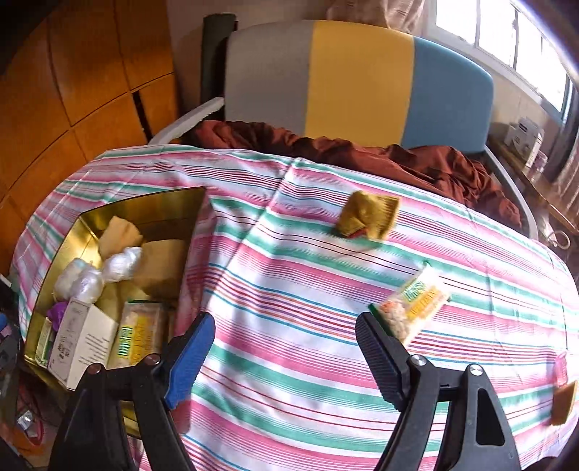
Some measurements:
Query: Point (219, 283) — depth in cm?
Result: 22.6
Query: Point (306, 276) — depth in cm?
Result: 23.5
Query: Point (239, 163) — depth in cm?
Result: 36.3
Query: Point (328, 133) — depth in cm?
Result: 77.1
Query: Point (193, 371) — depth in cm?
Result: 8.2
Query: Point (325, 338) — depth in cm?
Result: 19.6
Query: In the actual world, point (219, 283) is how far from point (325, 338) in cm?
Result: 12.2
